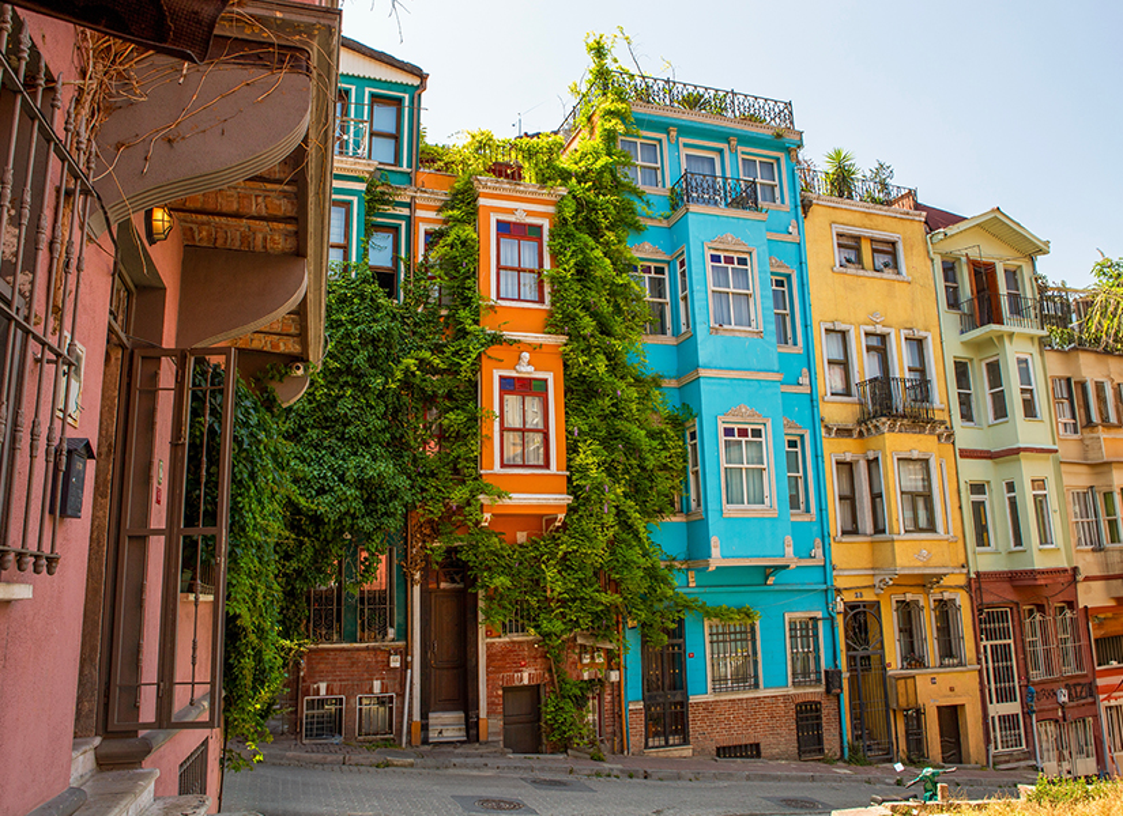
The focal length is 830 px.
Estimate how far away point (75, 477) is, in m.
3.326
